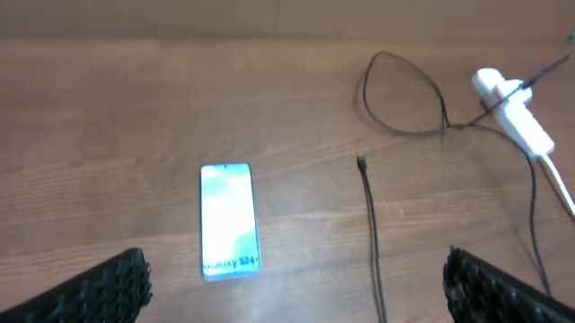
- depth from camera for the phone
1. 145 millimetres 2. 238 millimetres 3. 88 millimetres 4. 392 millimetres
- 4.
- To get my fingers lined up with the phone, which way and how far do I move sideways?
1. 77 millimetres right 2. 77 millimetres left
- 2.
